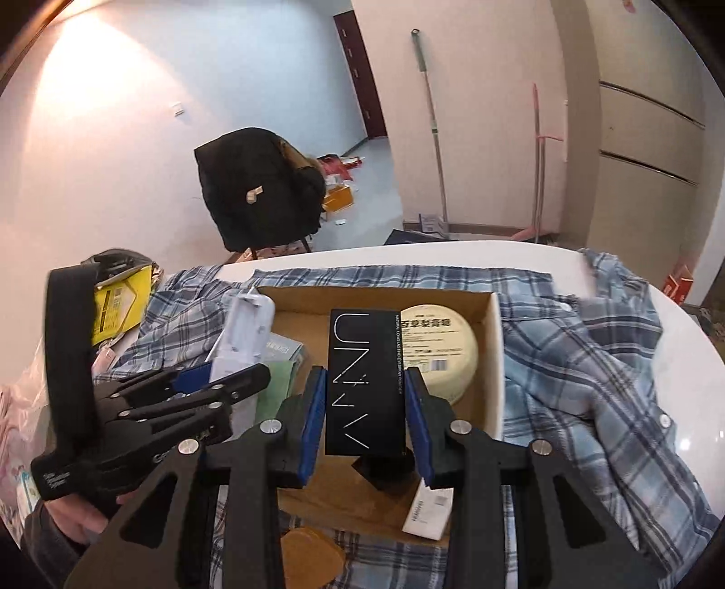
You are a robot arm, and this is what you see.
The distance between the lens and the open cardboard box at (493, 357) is 179 mm.
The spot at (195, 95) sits 1310 mm from the camera.
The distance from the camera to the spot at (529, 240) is 1189 mm.
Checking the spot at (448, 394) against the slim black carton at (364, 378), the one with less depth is the slim black carton at (364, 378).
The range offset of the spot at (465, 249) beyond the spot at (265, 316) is 105 mm.
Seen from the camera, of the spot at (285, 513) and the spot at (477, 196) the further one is the spot at (477, 196).
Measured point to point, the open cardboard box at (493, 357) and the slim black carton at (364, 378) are 109 mm apart.
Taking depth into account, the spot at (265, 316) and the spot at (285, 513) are 159 mm apart.
